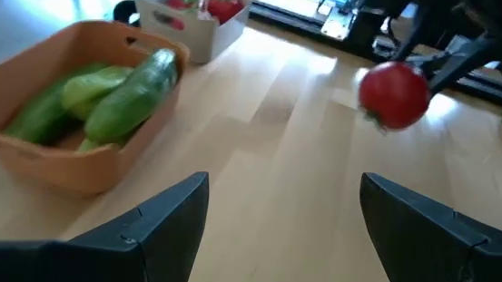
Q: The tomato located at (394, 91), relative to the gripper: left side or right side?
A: Right.
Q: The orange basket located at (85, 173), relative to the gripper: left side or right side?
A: Left.
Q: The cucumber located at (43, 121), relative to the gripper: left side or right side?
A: Left.
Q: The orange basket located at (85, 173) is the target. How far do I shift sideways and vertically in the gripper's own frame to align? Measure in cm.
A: Left: 16.0 centimeters, then down: 6.2 centimeters.
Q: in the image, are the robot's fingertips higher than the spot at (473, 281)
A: Yes.
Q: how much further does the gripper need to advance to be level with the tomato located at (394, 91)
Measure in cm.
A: 18.3 centimeters.
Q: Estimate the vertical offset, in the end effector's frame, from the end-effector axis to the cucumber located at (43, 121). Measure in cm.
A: Down: 3.2 centimeters.
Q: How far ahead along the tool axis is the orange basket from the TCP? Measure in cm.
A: 12.9 centimeters.
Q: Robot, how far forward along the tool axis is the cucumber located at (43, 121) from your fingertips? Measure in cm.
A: 18.3 centimeters.
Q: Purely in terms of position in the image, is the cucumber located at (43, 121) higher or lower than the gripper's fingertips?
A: Higher.
